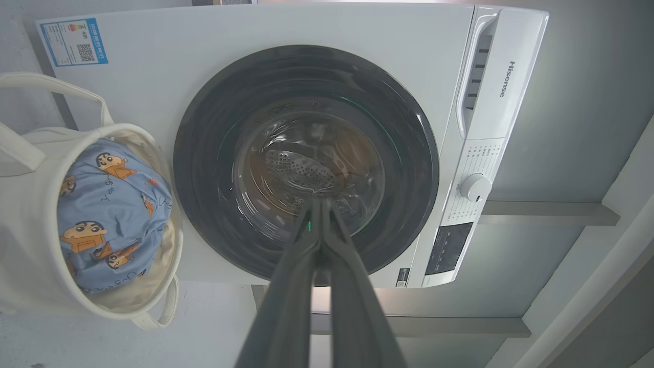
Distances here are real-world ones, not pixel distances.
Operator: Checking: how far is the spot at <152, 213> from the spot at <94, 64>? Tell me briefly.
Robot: Close to 24.4 cm.
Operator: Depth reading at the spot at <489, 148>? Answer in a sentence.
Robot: The depth is 43.5 cm.
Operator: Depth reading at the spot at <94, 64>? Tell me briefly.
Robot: 36.8 cm.
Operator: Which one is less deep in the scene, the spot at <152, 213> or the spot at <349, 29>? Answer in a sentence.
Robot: The spot at <349, 29> is closer.
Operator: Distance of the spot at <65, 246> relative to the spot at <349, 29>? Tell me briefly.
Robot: Roughly 46.2 cm in a straight line.
